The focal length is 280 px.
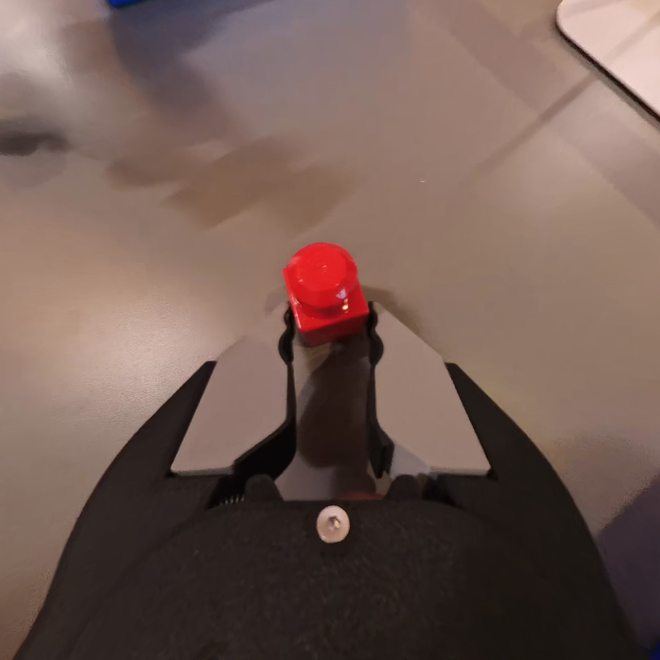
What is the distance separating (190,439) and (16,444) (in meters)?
0.158

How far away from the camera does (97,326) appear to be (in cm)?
16.3

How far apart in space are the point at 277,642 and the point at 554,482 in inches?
2.36

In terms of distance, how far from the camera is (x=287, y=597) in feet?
0.136

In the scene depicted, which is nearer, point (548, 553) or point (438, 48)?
point (548, 553)

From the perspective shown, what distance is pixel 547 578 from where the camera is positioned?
0.043m

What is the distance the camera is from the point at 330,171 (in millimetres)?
182

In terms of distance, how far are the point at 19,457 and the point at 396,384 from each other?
20.0 cm

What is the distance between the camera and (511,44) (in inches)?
7.88

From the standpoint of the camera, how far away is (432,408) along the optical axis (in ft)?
0.252

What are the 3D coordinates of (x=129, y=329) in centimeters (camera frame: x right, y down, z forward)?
(-11.5, 0.0, 16.2)

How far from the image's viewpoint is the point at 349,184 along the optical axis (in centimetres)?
17.9

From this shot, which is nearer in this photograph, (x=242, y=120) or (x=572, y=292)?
(x=572, y=292)

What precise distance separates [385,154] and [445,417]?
176 millimetres

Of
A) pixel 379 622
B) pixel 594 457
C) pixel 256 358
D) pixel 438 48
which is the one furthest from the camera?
pixel 438 48

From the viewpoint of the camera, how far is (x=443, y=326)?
155 millimetres

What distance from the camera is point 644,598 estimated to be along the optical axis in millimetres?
122

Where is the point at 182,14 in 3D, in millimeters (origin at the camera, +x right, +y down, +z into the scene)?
(-114, -245, 220)

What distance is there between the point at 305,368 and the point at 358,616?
0.382 ft

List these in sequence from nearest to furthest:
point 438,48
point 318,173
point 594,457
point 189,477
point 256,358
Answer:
point 189,477 < point 256,358 < point 594,457 < point 318,173 < point 438,48

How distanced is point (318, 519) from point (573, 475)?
0.151 metres

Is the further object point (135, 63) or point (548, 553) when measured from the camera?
point (135, 63)

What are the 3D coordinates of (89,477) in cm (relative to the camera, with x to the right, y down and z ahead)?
(-12.3, 7.6, 14.4)
